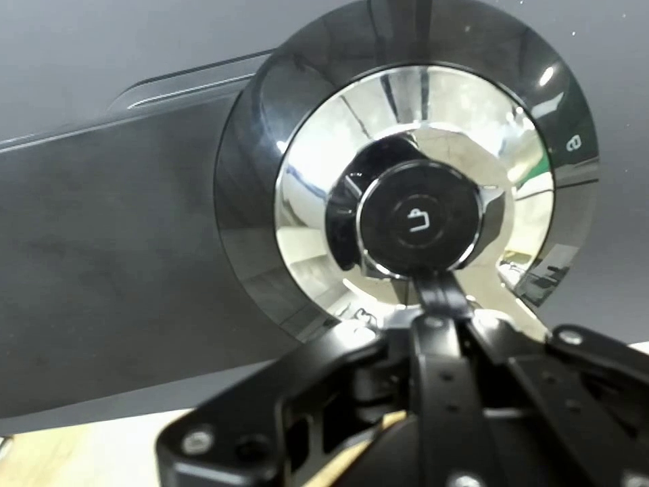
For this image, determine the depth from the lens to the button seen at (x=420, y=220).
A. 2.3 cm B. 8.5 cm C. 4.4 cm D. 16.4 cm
D.
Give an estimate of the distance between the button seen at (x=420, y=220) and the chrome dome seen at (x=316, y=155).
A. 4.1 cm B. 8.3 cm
A.
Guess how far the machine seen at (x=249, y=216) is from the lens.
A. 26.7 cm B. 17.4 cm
B.
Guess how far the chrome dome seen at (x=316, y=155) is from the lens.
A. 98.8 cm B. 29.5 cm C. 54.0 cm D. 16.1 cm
D.
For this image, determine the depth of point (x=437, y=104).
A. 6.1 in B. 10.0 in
A.
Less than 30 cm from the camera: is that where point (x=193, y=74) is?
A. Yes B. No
B.
